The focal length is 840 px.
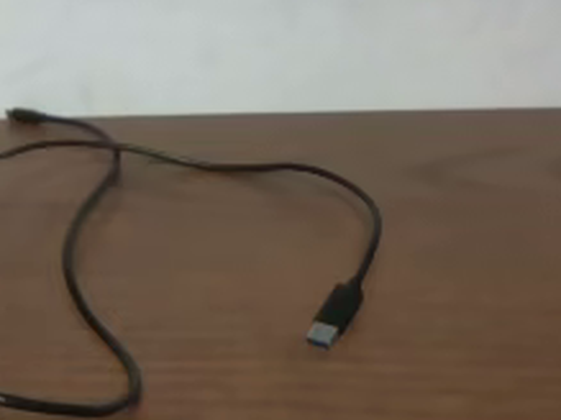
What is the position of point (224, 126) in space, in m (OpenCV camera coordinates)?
(-0.041, -0.059, 0.601)

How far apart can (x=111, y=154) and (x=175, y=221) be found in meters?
0.098

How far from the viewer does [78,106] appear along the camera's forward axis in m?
0.603

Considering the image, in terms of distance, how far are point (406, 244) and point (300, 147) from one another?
136mm

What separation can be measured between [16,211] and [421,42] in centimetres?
31.0

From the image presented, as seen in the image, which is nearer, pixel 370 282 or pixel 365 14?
pixel 370 282

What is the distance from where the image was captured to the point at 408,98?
0.630 m

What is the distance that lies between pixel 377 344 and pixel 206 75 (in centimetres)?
28.5

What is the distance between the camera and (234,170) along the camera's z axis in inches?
21.29

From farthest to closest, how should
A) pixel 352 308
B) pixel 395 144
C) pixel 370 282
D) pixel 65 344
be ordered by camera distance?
pixel 395 144 > pixel 370 282 > pixel 352 308 > pixel 65 344

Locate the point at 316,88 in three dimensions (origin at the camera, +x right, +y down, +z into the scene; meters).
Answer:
(0.026, -0.089, 0.617)

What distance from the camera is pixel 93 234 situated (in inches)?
18.35

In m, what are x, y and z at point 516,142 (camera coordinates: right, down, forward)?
(0.165, -0.047, 0.593)

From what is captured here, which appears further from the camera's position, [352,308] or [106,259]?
[106,259]

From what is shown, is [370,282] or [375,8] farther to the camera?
[375,8]

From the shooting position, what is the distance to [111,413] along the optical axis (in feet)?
1.127

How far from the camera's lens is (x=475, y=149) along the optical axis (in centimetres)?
57.8

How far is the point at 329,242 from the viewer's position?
1.536ft

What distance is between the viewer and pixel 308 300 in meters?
0.418

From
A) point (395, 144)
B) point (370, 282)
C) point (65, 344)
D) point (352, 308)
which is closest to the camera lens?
point (65, 344)

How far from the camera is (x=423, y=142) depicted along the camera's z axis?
58.9 centimetres

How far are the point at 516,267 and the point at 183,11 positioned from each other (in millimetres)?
287

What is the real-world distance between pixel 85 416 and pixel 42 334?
0.206 ft
